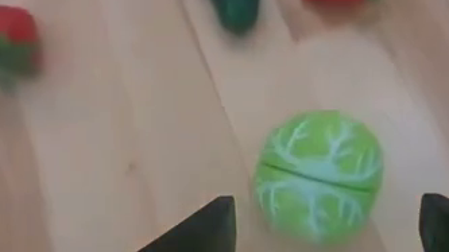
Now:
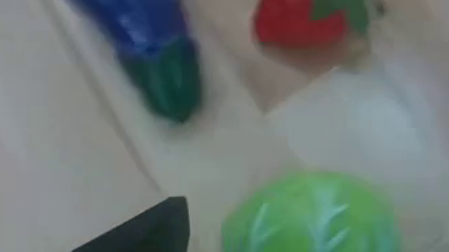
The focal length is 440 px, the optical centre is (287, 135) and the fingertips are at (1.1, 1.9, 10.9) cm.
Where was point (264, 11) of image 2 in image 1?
out of view
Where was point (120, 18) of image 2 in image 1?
out of view
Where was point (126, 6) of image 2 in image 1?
out of view
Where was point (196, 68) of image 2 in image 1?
out of view
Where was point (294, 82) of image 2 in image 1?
[319, 28]
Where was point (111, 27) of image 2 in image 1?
out of view
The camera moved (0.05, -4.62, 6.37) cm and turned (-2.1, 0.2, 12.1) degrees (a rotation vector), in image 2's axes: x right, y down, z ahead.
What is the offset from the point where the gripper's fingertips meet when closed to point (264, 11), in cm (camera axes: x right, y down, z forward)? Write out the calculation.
Same point in image 1: out of view, so can't triangulate
Estimated depth ≈ 14.4 cm
Right of the camera = (x - centre x) · depth / focal length = (264 - 287) · 14.4 / 440 = -0.8 cm
Down from the camera = (y - centre y) · depth / focal length = (11 - 135) · 14.4 / 440 = -4.1 cm
From the fingertips = (right, down, depth) - fingertips = (-0.8, -4.1, 14.4) - (1.1, 1.9, 10.9) = (-1.9, -6.0, 3.5) cm
Is that point where the fingertips would close? no
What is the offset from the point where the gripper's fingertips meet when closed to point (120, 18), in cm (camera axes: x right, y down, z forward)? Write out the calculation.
Same point in image 1: out of view, so can't triangulate
Estimated depth ≈ 13.6 cm
Right of the camera = (x - centre x) · depth / focal length = (120 - 287) · 13.6 / 440 = -5.2 cm
Down from the camera = (y - centre y) · depth / focal length = (18 - 135) · 13.6 / 440 = -3.6 cm
From the fingertips = (right, down, depth) - fingertips = (-5.2, -3.6, 13.6) - (1.1, 1.9, 10.9) = (-6.3, -5.5, 2.7) cm
Is that point where the fingertips would close? no
